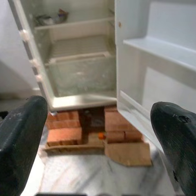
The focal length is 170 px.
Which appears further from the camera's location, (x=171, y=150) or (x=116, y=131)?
(x=116, y=131)

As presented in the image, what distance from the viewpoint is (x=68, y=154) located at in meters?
0.933

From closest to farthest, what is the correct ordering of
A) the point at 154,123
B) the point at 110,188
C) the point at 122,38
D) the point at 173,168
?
the point at 173,168 → the point at 154,123 → the point at 122,38 → the point at 110,188

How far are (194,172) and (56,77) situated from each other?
86.5 centimetres

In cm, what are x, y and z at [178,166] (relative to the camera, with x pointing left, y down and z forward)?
(-3.5, 3.0, 7.5)

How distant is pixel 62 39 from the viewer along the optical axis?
0.993 metres

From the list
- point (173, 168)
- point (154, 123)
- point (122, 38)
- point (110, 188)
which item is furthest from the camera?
point (110, 188)

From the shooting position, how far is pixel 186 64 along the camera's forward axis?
0.421m

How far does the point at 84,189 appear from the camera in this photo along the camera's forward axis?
78.7 centimetres

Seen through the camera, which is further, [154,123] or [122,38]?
[122,38]

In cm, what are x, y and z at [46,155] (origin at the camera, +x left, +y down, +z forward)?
(29.6, 33.3, 93.6)

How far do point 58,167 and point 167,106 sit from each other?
904mm

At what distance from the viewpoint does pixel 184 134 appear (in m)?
0.071

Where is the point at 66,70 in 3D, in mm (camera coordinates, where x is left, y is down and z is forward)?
(165, -141, 859)

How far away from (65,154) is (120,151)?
31.2 centimetres

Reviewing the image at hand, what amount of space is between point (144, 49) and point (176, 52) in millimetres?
92

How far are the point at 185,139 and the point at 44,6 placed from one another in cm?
100.9

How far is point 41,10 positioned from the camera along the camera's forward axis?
0.825 metres

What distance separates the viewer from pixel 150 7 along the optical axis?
0.503 meters

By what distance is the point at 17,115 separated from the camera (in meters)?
0.068

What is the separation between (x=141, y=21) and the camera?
0.530 m

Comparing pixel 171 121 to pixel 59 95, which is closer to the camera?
pixel 171 121

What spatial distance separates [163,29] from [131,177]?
68.0 centimetres
